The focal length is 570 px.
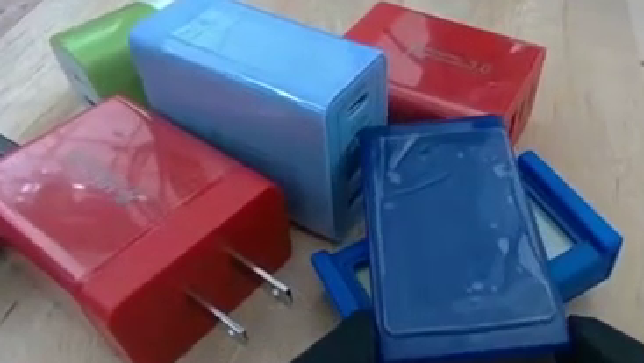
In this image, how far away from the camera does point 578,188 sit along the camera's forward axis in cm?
15.8

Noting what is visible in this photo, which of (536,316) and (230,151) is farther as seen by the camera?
(230,151)

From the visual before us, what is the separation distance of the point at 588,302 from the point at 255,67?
9.7cm

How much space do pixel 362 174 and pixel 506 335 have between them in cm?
5.0

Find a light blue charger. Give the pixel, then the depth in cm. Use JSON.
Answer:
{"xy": [262, 95], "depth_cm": 12.8}

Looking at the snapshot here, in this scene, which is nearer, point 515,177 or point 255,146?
point 515,177

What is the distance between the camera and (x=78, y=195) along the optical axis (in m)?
0.133

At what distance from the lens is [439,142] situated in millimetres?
129

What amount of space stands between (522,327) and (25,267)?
11.2 cm

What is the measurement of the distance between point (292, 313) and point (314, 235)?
24 mm

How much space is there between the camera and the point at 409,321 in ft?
0.324

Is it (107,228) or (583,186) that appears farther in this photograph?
(583,186)

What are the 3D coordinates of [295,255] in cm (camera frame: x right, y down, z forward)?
(-0.6, 1.9, 14.9)

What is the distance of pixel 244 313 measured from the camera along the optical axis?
5.41 inches

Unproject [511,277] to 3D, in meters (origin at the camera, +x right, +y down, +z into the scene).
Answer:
(0.035, 0.018, 0.101)

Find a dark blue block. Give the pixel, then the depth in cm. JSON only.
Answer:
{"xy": [455, 244], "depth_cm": 10.8}

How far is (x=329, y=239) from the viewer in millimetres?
152

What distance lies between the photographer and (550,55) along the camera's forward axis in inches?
8.14

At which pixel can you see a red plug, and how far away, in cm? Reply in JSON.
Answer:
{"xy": [114, 209], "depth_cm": 12.9}

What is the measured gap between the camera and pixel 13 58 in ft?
0.731

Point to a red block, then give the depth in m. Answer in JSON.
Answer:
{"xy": [446, 67], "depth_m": 0.158}
